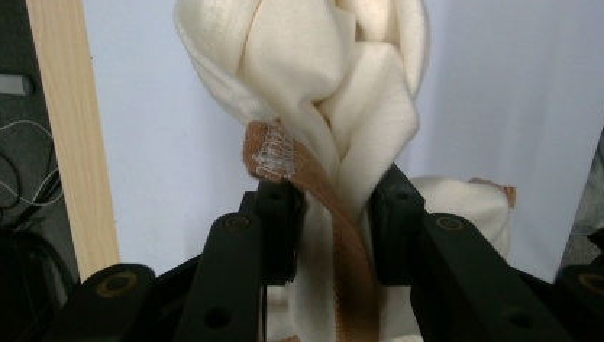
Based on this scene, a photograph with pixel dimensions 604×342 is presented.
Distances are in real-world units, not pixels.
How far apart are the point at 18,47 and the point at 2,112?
0.865 ft

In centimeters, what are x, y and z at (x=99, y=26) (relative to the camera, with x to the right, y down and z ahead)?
(-21.4, -15.2, 32.9)

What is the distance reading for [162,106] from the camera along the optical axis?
0.341 metres

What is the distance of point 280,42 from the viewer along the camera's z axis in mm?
101

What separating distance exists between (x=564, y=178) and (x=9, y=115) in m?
1.600

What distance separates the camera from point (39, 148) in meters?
1.175

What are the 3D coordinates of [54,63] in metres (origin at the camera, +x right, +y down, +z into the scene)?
(-0.295, -0.129, 0.373)

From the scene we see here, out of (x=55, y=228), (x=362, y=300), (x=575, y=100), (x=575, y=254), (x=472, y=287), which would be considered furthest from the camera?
(x=55, y=228)

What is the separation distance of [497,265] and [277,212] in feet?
0.162

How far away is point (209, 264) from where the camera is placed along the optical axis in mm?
62

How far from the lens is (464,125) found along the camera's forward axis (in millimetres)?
283

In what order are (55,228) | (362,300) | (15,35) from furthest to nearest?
1. (55,228)
2. (15,35)
3. (362,300)

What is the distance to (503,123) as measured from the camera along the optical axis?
27.6cm

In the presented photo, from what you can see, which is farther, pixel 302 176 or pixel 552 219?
pixel 552 219

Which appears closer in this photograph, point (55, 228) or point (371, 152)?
point (371, 152)

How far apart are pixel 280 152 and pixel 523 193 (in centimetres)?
29.1

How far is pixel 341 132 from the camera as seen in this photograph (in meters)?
0.104

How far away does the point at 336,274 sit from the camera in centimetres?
8.6

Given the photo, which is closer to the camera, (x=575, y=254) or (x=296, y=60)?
(x=296, y=60)

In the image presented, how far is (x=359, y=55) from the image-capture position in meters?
0.103

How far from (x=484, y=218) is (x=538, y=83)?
0.228 metres

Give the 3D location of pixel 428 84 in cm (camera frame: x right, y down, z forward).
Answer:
(11.3, -7.7, 28.0)

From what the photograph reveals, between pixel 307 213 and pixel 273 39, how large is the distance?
56 mm
